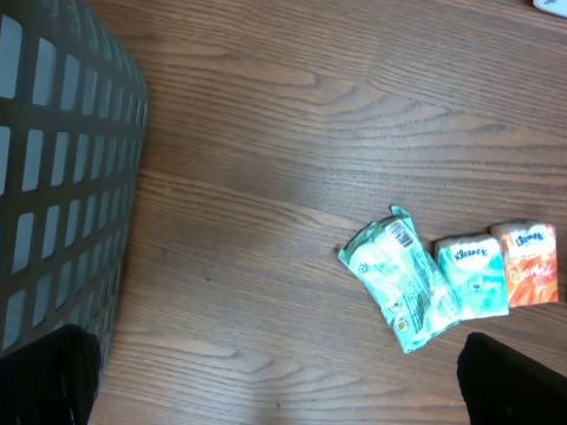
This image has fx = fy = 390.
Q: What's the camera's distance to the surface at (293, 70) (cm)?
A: 36 centimetres
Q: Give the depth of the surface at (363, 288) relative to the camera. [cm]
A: 39 centimetres
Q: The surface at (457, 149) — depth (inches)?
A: 15 inches
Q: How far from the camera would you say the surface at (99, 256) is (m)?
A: 0.28 metres
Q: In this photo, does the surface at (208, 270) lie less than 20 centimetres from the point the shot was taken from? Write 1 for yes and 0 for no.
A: 0
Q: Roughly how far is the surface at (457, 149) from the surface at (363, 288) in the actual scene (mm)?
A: 163 millimetres
